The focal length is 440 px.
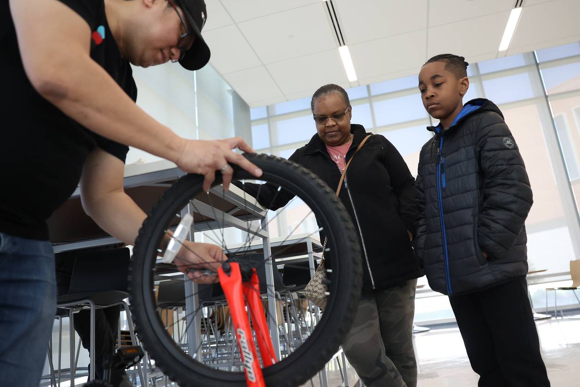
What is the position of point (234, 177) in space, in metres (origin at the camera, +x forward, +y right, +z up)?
(0.84, -0.11, 0.03)

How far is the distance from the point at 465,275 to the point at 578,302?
6.93 metres

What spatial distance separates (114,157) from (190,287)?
51 cm

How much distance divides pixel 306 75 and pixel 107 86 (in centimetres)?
608

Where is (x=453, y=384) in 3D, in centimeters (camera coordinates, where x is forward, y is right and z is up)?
(274, 101, -118)

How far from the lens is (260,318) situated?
804 mm

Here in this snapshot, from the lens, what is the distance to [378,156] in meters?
1.75

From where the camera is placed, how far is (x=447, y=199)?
1493 millimetres

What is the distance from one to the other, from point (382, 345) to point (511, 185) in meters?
0.69

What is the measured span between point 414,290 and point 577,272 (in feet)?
18.3

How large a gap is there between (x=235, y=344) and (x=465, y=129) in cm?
232

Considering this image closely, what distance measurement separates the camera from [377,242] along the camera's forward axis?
5.26ft

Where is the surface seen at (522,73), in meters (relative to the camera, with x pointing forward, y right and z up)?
(7.53, 4.00, 2.06)

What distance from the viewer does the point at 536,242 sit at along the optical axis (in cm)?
715

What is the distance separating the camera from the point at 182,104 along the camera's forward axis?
5.92m

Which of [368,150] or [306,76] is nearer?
[368,150]

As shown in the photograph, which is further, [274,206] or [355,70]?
[355,70]

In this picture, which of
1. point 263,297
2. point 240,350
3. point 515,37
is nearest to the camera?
point 240,350

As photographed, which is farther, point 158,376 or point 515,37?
point 515,37

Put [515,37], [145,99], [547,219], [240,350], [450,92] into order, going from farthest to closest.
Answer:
1. [547,219]
2. [515,37]
3. [145,99]
4. [450,92]
5. [240,350]

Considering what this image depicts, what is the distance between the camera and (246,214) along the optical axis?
6.87 feet

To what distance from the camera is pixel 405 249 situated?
64.4 inches

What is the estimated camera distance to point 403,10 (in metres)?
5.12
